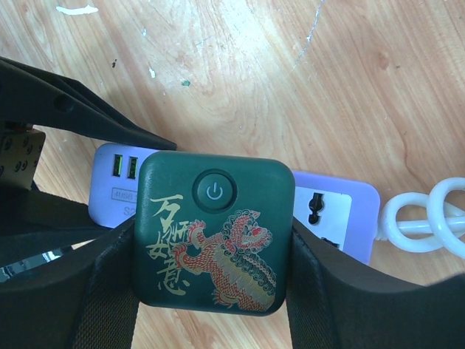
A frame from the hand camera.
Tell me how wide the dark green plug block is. 2 inches.
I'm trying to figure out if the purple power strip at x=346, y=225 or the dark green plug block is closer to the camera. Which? The dark green plug block.
